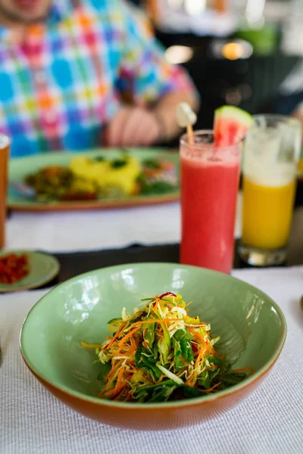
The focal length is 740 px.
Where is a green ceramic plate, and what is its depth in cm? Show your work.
Pixel: (127, 288)
Edge pixels: (20, 345), (284, 329)
Apparent size = √((284 − 20)² + (345 − 329)²) = 264 px
Actual size ≈ 23.3 cm
Distance = focal length × actual size / apparent size = 740 × 23.3 / 264 = 65.3 cm
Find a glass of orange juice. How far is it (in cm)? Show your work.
Pixel: (269, 188)
Edge pixels: (261, 265), (276, 115)
Apparent size = √((276 − 261)² + (265 − 115)²) = 151 px
Actual size ≈ 17.2 cm
Distance = focal length × actual size / apparent size = 740 × 17.2 / 151 = 84.3 cm
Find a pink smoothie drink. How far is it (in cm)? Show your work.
Pixel: (209, 202)
Edge pixels: (209, 131), (209, 267)
Apparent size = 267 − 131 = 136 px
Actual size ≈ 14.6 cm
Distance = focal length × actual size / apparent size = 740 × 14.6 / 136 = 79.4 cm
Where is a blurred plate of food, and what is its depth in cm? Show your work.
Pixel: (94, 179)
Edge pixels: (9, 185), (177, 175)
Apparent size = √((177 − 9)² + (185 − 175)²) = 168 px
Actual size ≈ 23.8 cm
Distance = focal length × actual size / apparent size = 740 × 23.8 / 168 = 104.8 cm
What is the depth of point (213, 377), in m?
0.615
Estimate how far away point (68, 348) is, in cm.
65.2
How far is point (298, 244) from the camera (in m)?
0.890
